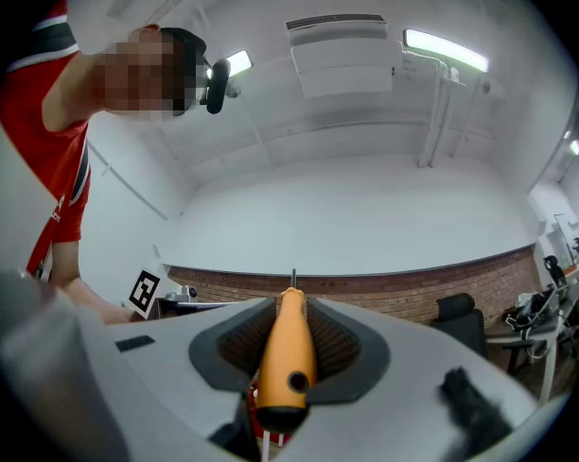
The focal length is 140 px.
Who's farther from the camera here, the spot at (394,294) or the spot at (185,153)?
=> the spot at (185,153)
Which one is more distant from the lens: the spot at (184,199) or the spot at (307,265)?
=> the spot at (184,199)
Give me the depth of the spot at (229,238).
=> 1.67 m
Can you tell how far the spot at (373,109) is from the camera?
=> 1.44 m
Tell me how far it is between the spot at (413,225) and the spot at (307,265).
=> 1.14 m
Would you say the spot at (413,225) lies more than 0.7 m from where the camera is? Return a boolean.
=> true
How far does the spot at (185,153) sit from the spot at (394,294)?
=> 3.67 m
